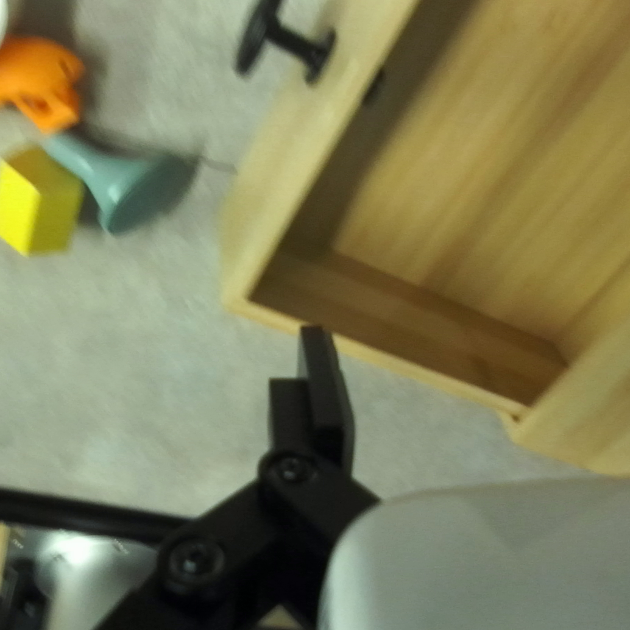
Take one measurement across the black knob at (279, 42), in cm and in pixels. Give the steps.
Actual size ≈ 2.9 cm
Endpoints: (244, 32), (328, 58)
Apparent size = √((328 - 244)² + (58 - 32)²) = 88 px
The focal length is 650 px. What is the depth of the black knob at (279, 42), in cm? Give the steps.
Depth = focal length × actual size / apparent size = 650 × 2.9 / 88 = 21.4 cm
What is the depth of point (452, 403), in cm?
47.8
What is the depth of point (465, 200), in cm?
29.4
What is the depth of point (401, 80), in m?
0.268
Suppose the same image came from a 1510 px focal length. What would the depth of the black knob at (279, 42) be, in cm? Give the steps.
Depth = focal length × actual size / apparent size = 1510 × 2.9 / 88 = 49.8 cm
